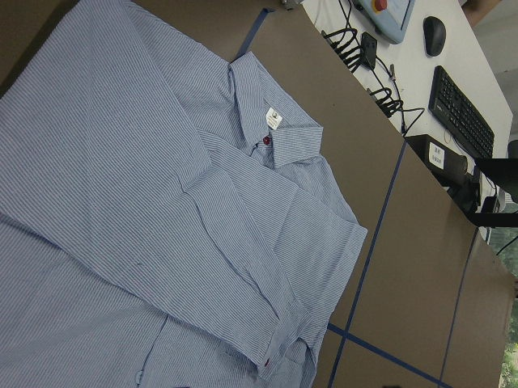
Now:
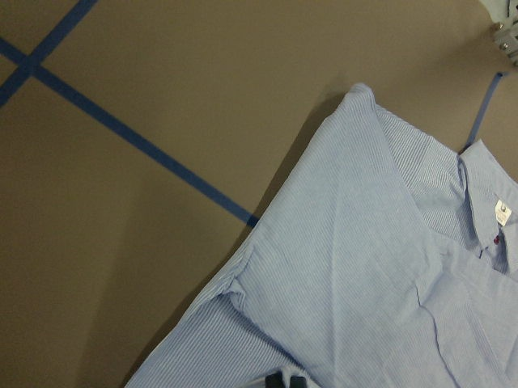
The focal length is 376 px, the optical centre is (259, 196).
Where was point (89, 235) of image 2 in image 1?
out of view
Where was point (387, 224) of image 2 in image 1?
[149, 119]
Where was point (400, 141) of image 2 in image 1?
[164, 42]
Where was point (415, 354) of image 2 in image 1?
[179, 234]
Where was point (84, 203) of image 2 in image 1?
out of view
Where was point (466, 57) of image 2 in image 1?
out of view
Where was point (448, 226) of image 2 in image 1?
[217, 125]
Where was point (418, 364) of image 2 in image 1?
[183, 242]
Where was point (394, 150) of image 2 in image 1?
[157, 51]
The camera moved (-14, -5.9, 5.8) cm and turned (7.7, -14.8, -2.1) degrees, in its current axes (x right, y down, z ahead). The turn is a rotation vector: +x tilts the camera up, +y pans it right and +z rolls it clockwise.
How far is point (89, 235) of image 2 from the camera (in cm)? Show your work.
Same point in image 1: out of view, so can't triangulate
Estimated depth ≈ 27.9 cm
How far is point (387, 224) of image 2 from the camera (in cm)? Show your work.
Same point in image 1: (149, 119)
Lens distortion: small
Without the rotation = (149, 119) rotated by (-7.7, 14.8, 2.1) degrees = (252, 171)
Parallax in x = 252 - 387 = -135 px
Pixels from centre = 252 - 259 = -7 px
Depth = (focal length · move right - pixels from centre · move ahead) / parallax = (376 · (-14) - (-7) · 5.8) / (-135) = (-5264 - (-40.6)) / (-135) = -5223.4 / (-135) = 38.7 cm
